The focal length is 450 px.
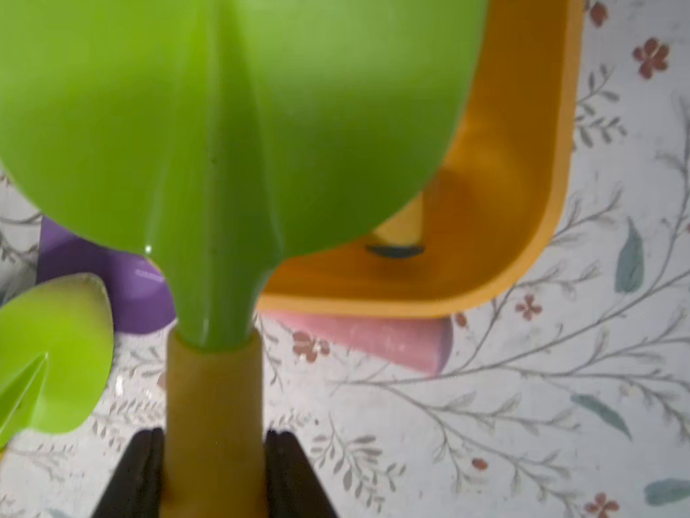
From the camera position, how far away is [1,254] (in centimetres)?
21.0

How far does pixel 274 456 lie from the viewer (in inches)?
3.40

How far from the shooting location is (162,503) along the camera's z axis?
7.2cm

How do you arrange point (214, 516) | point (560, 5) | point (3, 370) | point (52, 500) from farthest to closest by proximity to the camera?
1. point (52, 500)
2. point (3, 370)
3. point (560, 5)
4. point (214, 516)

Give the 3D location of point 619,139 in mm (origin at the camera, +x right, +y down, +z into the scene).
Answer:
(128, -57, 260)

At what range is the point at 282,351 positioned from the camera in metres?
0.248

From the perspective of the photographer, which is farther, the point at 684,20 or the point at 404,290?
the point at 684,20

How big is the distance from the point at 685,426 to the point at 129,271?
292 mm

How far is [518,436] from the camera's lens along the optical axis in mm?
278

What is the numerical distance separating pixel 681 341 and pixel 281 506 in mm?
267

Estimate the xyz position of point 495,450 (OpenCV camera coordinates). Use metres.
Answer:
(0.072, 0.090, 0.278)

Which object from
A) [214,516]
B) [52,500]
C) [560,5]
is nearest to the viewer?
[214,516]

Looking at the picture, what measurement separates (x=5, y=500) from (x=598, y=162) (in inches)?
14.28

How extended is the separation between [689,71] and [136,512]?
0.298 meters

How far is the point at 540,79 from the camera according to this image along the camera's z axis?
186mm

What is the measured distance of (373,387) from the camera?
0.260 m

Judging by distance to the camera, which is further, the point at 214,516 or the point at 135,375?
the point at 135,375

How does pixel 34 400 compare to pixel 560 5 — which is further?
pixel 34 400

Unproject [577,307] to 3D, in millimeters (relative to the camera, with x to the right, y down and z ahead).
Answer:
(110, 20, 272)

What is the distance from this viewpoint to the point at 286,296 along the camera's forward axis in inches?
6.85

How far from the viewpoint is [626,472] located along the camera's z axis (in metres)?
0.291

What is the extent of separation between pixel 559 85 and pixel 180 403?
6.47 inches

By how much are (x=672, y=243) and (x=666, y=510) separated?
12.7 cm
